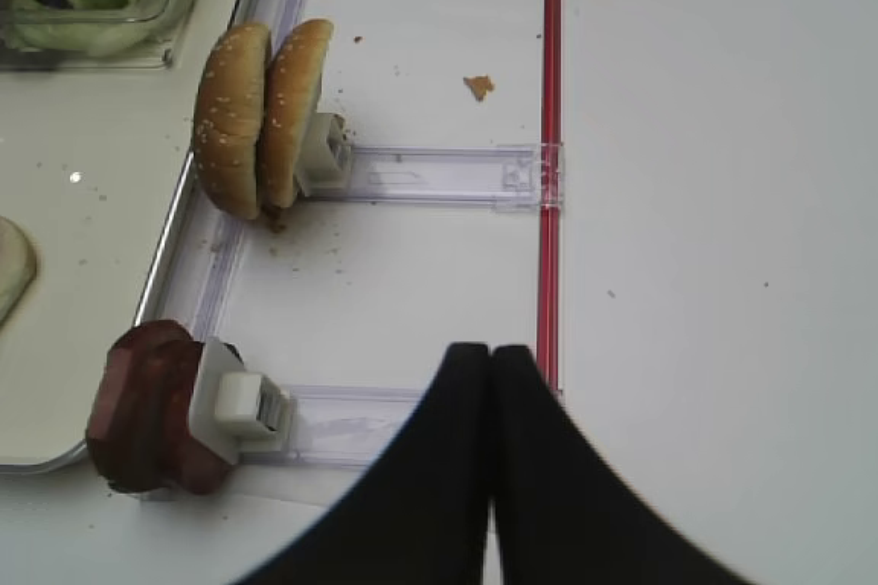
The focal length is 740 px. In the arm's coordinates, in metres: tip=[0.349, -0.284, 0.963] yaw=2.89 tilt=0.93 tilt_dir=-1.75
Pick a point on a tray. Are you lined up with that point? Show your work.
Tray: at (93, 139)
Where the gripper would land if lowered vertically: (533, 531)
Gap right in the image ~ -0.236 m
Gap up in the image ~ 0.199 m
Image right, in the arm's axes = (cos(yaw), sin(yaw)) = (cos(2.89), sin(2.89)) = (-0.969, 0.249)
Image up, in the arm's axes = (-sin(yaw), cos(yaw)) = (-0.249, -0.969)
Move = gap right * image right + gap up * image up = -0.236 * (-0.969, 0.249) + 0.199 * (-0.249, -0.969) = (0.179, -0.252) m
New position = tip + move = (0.349, -0.284) + (0.179, -0.252) = (0.528, -0.536) m
Distance to move = sqrt(0.179**2 + (-0.252)**2) = 0.309 m
Lined up (within 0.02 m)? 0.309 >= 0.02, so no
